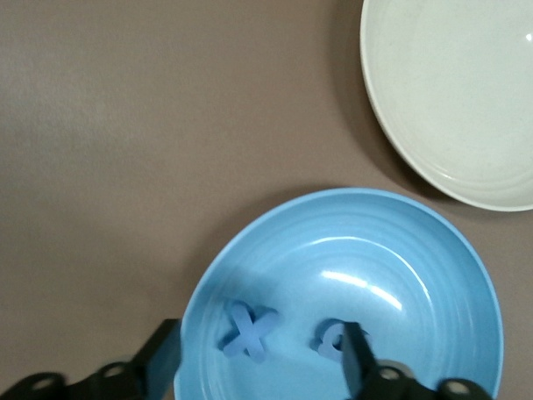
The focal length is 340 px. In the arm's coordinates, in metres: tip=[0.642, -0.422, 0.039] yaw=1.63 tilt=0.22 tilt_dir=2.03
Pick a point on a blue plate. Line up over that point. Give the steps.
Blue plate: pixel (366, 256)
Going straight down, the gripper lands at: (253, 321)
Gap right in the picture: about 0.072 m
Gap up in the picture: about 0.035 m
Picture right, in the arm's axes = (cos(yaw), sin(yaw)) = (cos(1.63), sin(1.63)) = (-0.059, 0.998)
Picture up, in the arm's axes = (-sin(yaw), cos(yaw)) = (-0.998, -0.059)
Move = gap right * picture right + gap up * picture up = 0.072 * (-0.059, 0.998) + 0.035 * (-0.998, -0.059) = (-0.039, 0.070) m
Goal = tip + move = (0.642, -0.422) + (-0.039, 0.070) = (0.603, -0.352) m
Length of the move = sqrt((-0.039)^2 + 0.070^2) = 0.080 m
Already lined up (within 0.02 m)? 0.080 >= 0.02, so no
